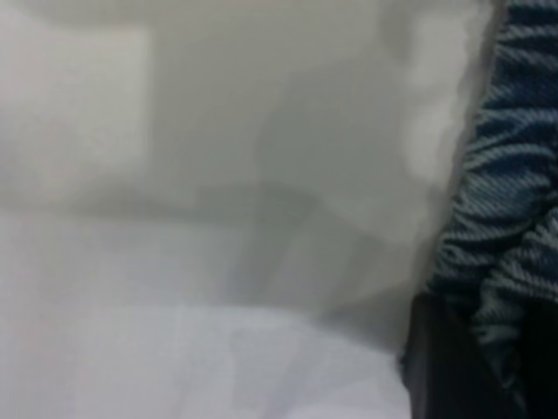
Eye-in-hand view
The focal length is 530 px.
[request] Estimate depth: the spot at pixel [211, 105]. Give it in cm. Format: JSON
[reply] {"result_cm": 10.1}
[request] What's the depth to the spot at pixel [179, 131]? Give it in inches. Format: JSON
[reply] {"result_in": 4.0}
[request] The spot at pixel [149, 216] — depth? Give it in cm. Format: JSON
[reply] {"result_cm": 10.7}
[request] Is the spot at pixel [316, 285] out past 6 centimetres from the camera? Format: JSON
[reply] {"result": true}
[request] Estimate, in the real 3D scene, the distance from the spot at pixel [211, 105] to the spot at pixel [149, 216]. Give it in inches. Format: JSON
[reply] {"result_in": 1.0}
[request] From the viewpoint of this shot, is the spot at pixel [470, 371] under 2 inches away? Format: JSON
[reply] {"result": false}
